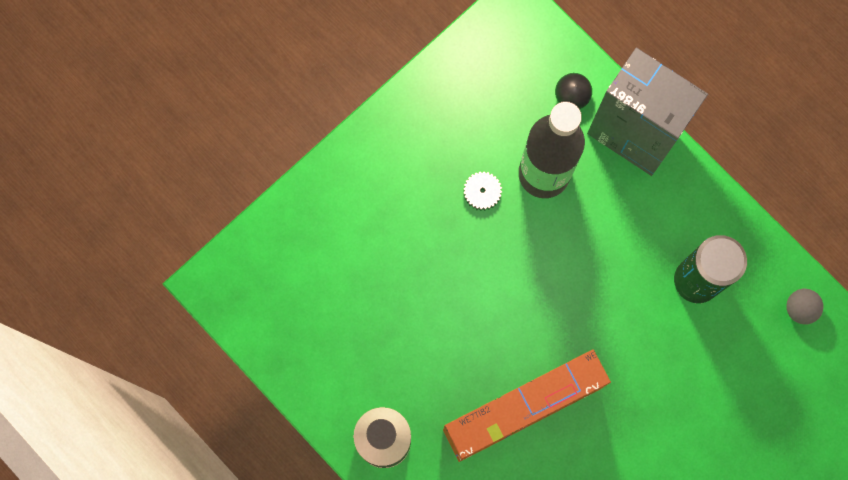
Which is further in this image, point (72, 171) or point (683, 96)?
point (72, 171)

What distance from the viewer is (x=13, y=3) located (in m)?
2.268

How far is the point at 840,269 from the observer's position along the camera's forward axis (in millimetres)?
2192

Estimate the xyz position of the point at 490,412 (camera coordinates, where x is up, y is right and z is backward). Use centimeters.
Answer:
(-18.0, 6.9, -145.2)

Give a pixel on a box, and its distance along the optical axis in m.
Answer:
(526,405), 1.454 m

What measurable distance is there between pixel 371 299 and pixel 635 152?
33.8 cm

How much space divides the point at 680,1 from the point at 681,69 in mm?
116

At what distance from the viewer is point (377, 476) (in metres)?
1.529

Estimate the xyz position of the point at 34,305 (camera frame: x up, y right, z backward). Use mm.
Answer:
(-102, -607, -2173)

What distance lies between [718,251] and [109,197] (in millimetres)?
1111

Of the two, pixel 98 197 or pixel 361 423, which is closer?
pixel 361 423

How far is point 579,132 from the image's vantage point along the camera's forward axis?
1.440 m

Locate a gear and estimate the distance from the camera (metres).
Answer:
(479, 197), 1.576 metres

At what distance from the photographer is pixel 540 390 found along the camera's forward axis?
145.7 centimetres

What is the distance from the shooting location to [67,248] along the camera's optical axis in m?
2.190

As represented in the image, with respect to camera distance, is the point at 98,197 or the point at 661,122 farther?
the point at 98,197

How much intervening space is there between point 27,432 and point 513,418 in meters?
0.598

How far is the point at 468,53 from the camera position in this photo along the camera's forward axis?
162.3 centimetres

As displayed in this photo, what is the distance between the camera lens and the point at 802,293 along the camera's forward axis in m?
1.536
